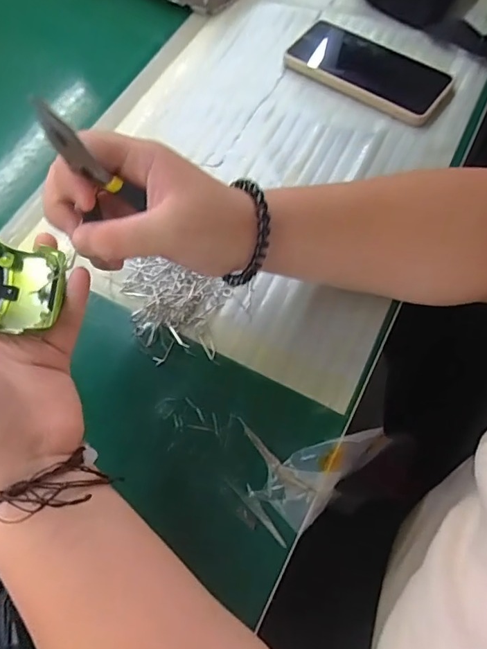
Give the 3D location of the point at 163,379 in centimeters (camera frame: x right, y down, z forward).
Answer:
(-6.3, 4.3, 36.8)

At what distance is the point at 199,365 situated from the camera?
37.1cm

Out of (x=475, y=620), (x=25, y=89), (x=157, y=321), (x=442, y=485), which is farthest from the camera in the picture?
(x=25, y=89)

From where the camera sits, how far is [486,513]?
0.983ft

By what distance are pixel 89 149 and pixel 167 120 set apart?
0.249m

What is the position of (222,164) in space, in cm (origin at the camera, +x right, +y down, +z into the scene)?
(-2.2, -15.3, 46.1)

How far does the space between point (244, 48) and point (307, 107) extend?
10.7cm

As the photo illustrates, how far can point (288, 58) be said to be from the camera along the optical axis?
50.8 centimetres

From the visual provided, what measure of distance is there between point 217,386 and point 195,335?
0.044m

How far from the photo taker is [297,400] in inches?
14.12

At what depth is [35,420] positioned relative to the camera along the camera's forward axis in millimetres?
240

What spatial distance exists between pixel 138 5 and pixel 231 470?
1.869 feet

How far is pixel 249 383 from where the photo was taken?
36.6 cm

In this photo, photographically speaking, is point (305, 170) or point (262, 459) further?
point (305, 170)

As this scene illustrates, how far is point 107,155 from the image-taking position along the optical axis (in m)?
0.261

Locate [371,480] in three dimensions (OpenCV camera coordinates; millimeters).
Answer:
(114, 141, 443)

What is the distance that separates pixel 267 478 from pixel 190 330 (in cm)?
12.7

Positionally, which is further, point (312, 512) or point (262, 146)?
point (262, 146)

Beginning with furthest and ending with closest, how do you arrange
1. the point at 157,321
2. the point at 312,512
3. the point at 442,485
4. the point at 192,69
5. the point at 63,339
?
the point at 192,69
the point at 442,485
the point at 157,321
the point at 312,512
the point at 63,339

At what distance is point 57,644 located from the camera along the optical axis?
0.234m

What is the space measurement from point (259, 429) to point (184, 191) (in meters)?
0.179

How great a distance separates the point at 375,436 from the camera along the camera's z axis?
36.7cm

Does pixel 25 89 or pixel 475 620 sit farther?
pixel 25 89
